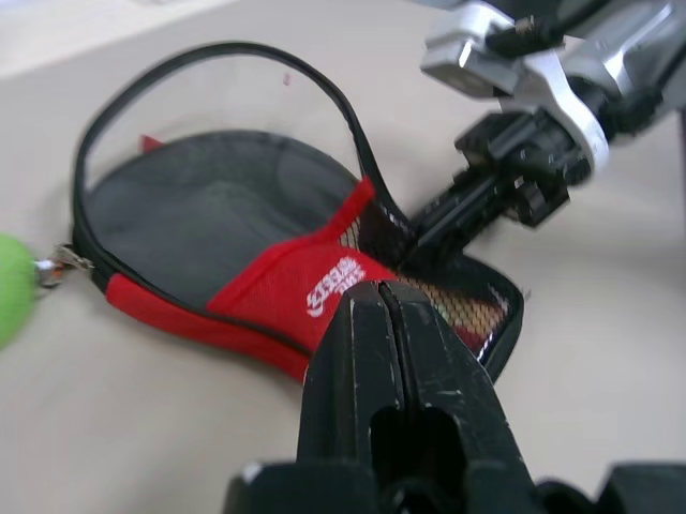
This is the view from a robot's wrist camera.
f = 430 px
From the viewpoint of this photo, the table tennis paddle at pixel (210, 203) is 26 cm away.
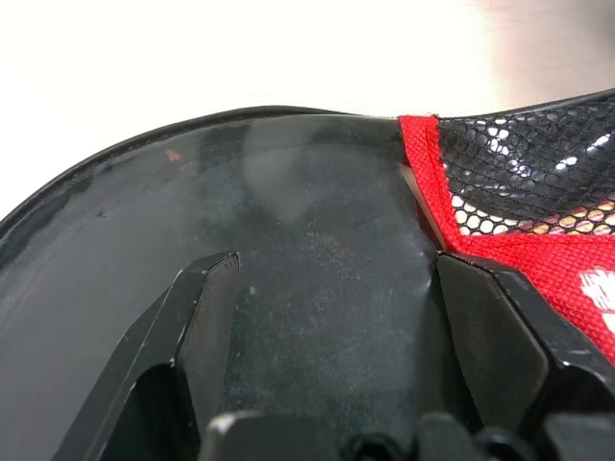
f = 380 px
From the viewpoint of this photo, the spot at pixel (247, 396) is 9 cm away.
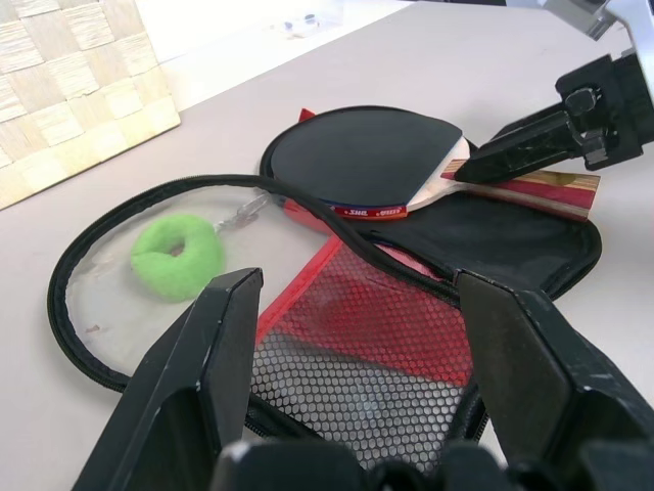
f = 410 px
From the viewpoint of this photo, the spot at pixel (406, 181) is 30 cm away.
